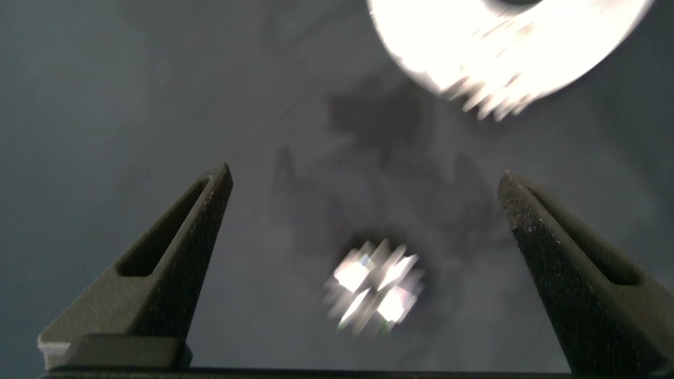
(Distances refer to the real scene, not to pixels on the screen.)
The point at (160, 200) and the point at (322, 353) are 6.1 inches apart.
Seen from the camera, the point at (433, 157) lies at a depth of 8.1 inches.
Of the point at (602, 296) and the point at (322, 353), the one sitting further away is the point at (322, 353).
